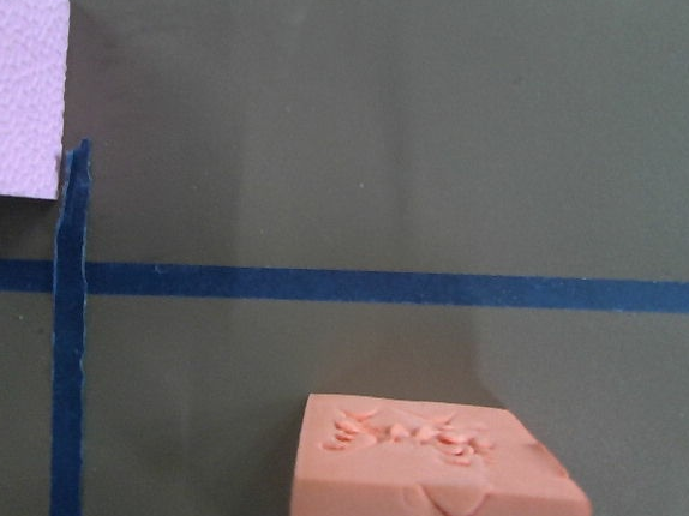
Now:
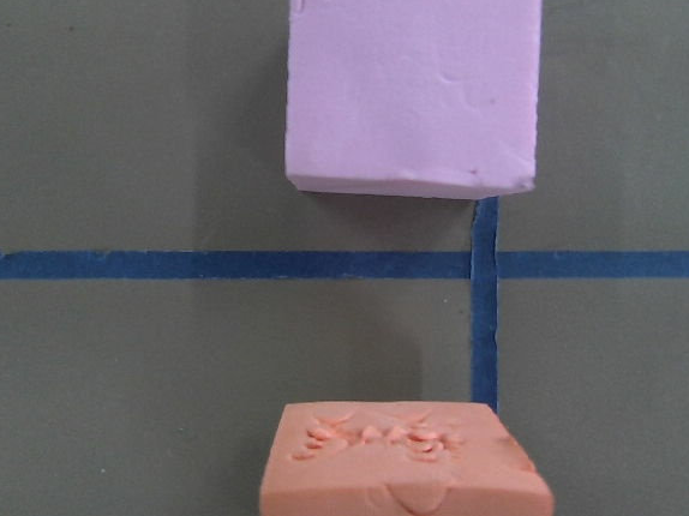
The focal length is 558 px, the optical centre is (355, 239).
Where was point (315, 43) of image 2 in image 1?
out of view
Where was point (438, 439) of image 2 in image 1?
moved
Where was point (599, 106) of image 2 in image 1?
[215, 93]
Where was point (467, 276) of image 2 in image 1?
[49, 289]
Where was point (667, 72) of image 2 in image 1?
[301, 55]
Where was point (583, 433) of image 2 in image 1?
[188, 481]
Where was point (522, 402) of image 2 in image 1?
[114, 440]
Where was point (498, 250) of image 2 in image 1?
[88, 260]
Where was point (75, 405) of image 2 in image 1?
out of view
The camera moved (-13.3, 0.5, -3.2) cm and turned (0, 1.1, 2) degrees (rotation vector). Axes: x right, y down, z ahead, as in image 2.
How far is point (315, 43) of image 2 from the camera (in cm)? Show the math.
Same point in image 1: out of view, so can't triangulate
Depth ~ 13.4 cm
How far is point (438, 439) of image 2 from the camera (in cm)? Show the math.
Same point in image 1: it moved, so can't triangulate
Depth ~ 13.5 cm
